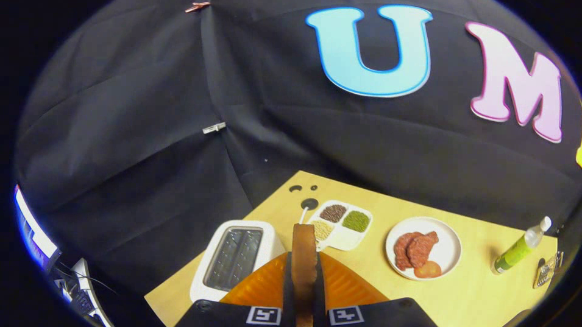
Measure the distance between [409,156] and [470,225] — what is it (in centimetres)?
31.4

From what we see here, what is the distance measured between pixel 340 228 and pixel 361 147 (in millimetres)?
292

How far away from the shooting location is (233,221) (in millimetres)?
367

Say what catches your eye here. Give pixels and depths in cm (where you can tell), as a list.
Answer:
- white toaster (234, 257): 29.1 cm
- white compartment tray (342, 226): 47.6 cm
- desk (478, 296)
- green bottle (518, 248)
- white plate (423, 248): 34.6 cm

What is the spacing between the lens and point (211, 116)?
2.816 feet

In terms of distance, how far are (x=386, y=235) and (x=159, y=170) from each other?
2.740ft

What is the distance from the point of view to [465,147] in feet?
1.202

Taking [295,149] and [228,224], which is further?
[295,149]

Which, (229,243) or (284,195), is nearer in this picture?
(229,243)

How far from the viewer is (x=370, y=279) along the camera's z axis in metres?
0.337

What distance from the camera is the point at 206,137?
0.853 meters

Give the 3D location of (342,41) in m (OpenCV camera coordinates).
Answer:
(0.128, -0.378, 0.427)

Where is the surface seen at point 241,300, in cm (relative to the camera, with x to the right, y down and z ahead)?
(-2.6, 7.5, 7.3)

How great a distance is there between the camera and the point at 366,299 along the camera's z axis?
0.070 metres

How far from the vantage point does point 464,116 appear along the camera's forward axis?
33.4 centimetres

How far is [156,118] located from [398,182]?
92.0cm

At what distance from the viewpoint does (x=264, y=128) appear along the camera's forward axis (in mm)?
856
